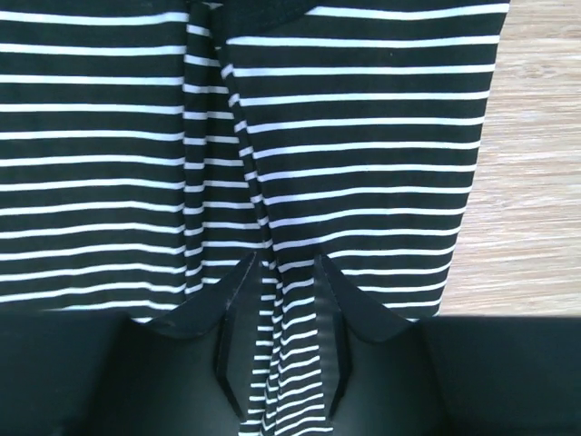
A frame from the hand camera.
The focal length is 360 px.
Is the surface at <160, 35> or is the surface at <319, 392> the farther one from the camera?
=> The surface at <319, 392> lies farther out.
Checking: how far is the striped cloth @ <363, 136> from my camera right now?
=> I'd estimate 5.6 inches.
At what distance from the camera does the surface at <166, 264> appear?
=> I'd say 6.2 inches.
